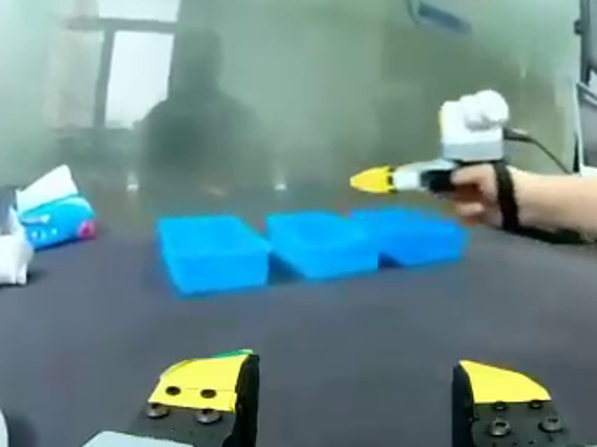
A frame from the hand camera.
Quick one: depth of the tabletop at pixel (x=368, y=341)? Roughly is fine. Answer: 13 inches
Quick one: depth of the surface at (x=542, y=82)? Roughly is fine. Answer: 39 inches
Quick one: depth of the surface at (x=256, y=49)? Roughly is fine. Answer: 25 inches
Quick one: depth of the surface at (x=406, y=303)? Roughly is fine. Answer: 16 inches
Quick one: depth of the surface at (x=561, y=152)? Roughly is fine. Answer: 45 inches
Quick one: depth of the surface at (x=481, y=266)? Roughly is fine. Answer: 21 inches
